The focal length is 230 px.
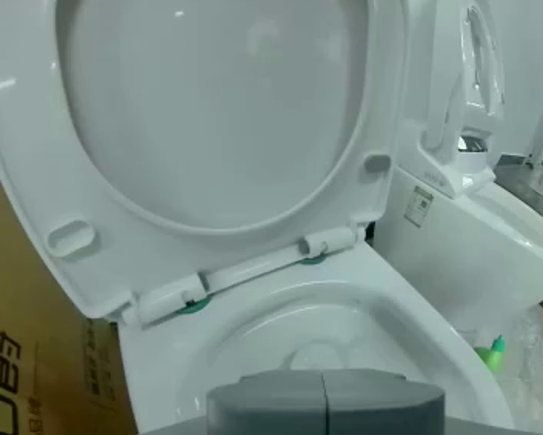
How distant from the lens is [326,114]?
0.227 m

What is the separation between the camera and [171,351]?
21.1 centimetres

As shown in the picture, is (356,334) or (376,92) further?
(356,334)

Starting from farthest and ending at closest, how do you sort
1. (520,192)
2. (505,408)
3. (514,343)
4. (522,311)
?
(520,192), (514,343), (522,311), (505,408)

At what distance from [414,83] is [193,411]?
86.1cm

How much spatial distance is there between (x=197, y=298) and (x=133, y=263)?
75mm

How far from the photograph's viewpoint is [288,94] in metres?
0.208

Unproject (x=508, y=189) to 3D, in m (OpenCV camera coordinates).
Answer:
(1.506, -0.304, 1.093)

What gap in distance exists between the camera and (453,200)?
46.7cm

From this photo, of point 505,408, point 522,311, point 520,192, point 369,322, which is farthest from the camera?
point 520,192

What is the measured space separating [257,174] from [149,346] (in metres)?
0.207

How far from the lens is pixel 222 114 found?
0.194 meters

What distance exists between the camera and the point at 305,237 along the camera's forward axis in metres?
0.281

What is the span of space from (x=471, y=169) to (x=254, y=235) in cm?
67.1

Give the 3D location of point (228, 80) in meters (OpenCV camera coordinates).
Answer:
(-0.036, -0.109, 0.185)

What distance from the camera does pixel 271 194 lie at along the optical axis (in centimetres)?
23.7

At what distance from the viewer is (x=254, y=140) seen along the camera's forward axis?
8.37 inches

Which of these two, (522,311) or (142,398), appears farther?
(522,311)

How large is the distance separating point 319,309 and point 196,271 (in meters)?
0.182

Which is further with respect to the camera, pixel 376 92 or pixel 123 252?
pixel 376 92

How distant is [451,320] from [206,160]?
80.1 cm

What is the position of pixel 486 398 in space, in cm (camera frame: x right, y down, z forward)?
(22.3, 17.7, 12.5)

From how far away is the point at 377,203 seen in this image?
0.288 m
